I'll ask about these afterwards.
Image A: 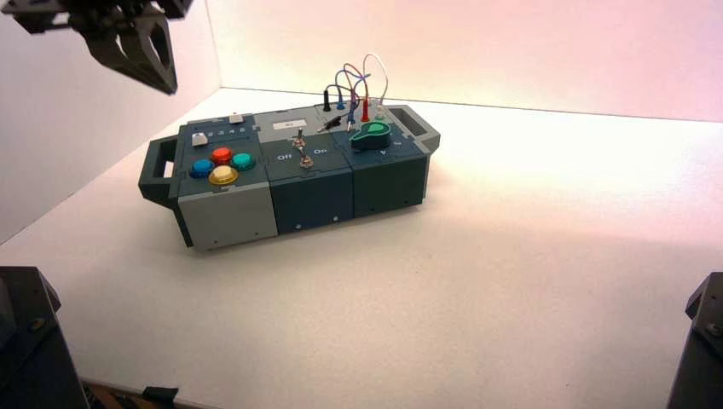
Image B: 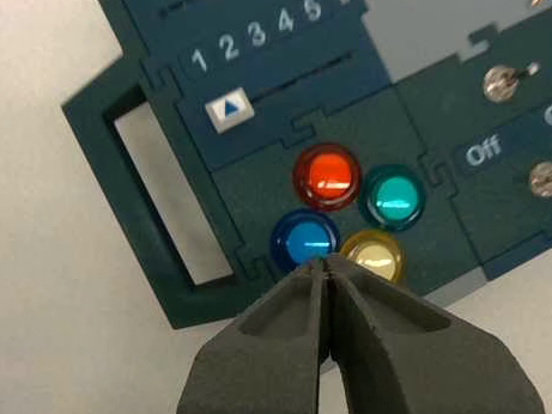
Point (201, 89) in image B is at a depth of 243 millimeters.
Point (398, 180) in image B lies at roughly 244 millimeters from the camera.
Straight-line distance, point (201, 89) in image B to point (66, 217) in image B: 141 millimeters.
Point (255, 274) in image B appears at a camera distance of 247 millimeters.
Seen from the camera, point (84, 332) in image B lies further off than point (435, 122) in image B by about 77 millimeters.
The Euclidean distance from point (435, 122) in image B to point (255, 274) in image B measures 115 millimeters.
